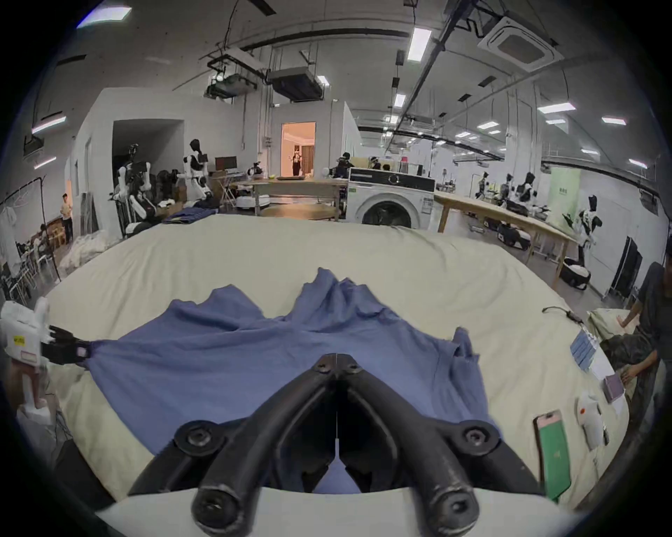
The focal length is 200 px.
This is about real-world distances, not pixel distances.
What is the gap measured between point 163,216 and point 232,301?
307.1 centimetres

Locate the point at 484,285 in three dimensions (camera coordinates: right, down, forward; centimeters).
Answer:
(43.5, 4.8, 47.5)

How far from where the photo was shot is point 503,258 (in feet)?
2.25

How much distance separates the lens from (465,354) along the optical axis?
23.6 cm

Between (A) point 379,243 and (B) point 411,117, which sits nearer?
(A) point 379,243

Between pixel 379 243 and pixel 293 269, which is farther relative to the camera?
pixel 379 243

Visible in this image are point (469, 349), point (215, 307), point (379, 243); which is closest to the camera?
point (469, 349)

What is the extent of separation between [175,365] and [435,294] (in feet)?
1.72

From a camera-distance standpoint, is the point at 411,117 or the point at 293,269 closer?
the point at 293,269

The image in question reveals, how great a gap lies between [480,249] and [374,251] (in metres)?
0.56

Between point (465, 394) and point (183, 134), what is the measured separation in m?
5.73

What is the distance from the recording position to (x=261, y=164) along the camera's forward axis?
526.7cm

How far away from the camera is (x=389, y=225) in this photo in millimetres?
1337

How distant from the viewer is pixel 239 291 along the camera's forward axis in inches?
14.63

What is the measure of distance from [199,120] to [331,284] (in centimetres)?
583.1

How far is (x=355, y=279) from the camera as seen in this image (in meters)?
0.47

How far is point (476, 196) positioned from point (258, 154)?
6768 mm

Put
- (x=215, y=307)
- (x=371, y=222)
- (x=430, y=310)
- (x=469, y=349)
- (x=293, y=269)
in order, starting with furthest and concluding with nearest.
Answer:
(x=371, y=222) → (x=293, y=269) → (x=430, y=310) → (x=215, y=307) → (x=469, y=349)

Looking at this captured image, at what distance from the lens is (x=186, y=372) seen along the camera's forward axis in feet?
0.66

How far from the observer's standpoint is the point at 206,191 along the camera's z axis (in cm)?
305.5

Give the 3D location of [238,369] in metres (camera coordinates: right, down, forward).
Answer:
(-0.132, 0.137, 0.228)

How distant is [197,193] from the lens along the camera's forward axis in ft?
9.72

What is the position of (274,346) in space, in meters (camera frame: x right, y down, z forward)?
(-0.090, 0.114, 0.270)
